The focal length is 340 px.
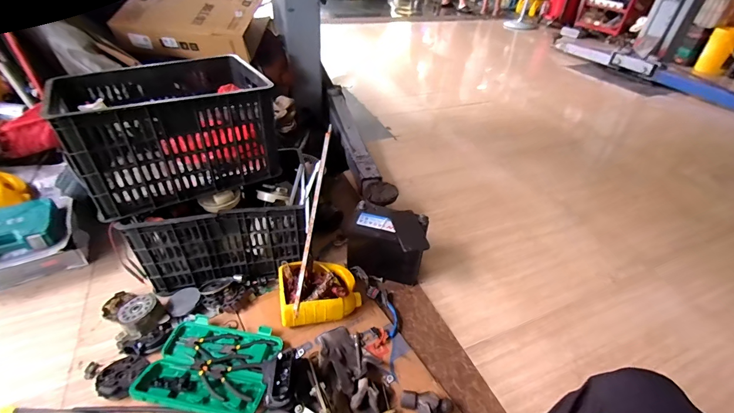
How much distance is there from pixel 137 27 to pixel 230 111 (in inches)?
47.54

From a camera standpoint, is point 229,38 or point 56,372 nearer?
point 56,372

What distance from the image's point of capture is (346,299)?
0.94 meters

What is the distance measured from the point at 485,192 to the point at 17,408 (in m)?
1.61

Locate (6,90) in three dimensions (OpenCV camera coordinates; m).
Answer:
(-1.484, -0.480, 1.417)

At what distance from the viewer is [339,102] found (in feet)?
6.48

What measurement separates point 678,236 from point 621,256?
0.849 feet

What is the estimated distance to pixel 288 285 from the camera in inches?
38.46

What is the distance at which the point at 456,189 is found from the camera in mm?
1526

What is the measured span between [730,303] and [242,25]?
2112 mm

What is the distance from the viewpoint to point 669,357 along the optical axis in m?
0.97

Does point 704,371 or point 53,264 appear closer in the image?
point 704,371

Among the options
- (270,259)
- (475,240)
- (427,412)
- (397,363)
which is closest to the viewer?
(427,412)

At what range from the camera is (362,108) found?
7.222 ft

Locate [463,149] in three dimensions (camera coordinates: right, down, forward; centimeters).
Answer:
(56.5, -33.1, 201.0)

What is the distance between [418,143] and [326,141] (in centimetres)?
124.0

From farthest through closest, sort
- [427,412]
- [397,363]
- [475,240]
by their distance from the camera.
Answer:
1. [475,240]
2. [397,363]
3. [427,412]

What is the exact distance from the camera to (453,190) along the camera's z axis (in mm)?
1525

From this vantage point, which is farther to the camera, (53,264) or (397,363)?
(53,264)

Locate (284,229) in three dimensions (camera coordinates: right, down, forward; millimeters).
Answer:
(-248, 68, 1032)

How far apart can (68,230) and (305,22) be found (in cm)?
135.7

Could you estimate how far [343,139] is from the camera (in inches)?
66.66

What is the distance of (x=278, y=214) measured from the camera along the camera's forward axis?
0.98 m
